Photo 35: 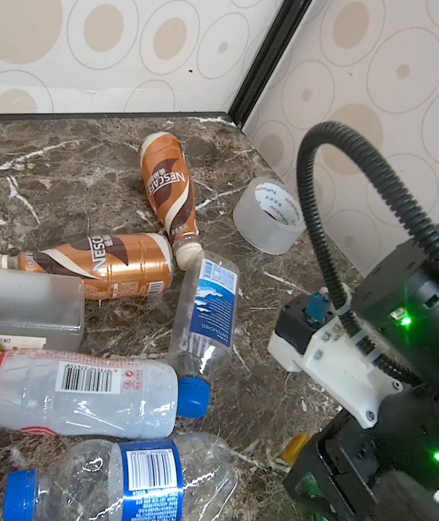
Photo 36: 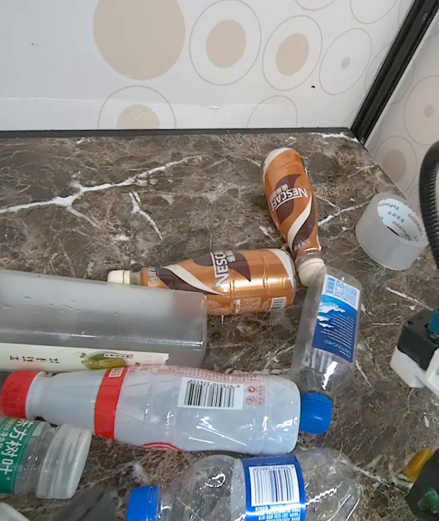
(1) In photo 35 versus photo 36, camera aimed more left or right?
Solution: right
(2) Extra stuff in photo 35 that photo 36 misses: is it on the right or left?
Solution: right
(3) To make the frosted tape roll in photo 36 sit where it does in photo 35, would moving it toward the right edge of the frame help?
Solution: no
